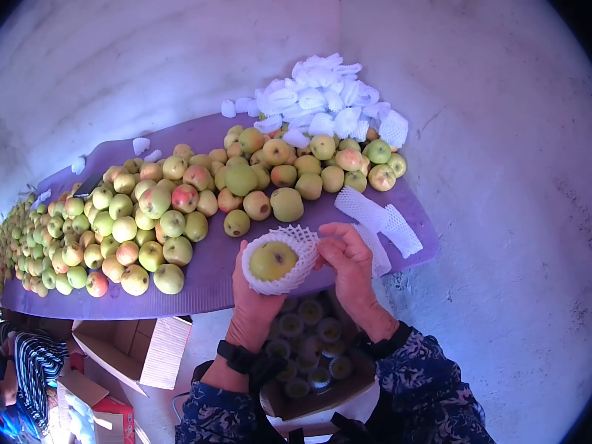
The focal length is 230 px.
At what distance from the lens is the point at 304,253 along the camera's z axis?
0.949ft

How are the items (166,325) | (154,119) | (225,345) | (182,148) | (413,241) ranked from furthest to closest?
(154,119)
(182,148)
(166,325)
(413,241)
(225,345)

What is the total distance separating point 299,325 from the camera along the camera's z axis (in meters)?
0.664

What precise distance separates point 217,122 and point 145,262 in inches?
24.73

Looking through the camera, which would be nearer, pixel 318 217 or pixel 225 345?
pixel 225 345

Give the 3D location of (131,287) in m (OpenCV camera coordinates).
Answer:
(-0.341, 0.134, 0.370)

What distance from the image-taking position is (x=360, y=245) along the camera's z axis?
299mm

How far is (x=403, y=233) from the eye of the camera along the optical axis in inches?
18.17

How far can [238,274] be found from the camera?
1.002 feet

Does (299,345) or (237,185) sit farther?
(299,345)

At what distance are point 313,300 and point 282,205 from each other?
0.383 meters

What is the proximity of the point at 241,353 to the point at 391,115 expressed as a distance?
57.0cm

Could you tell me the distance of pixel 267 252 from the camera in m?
0.291

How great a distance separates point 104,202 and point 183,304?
1.149ft

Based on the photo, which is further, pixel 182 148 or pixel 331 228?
pixel 182 148

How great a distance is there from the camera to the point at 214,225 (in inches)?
19.98

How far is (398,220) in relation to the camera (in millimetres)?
470

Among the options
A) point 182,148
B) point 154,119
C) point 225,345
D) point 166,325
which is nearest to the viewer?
point 225,345

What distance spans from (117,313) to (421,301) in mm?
827

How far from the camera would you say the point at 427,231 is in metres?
0.494

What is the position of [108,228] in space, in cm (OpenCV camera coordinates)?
(-46.6, 1.1, 42.4)

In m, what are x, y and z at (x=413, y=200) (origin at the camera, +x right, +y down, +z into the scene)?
(0.316, -0.058, 0.551)

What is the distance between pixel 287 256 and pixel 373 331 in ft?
0.522
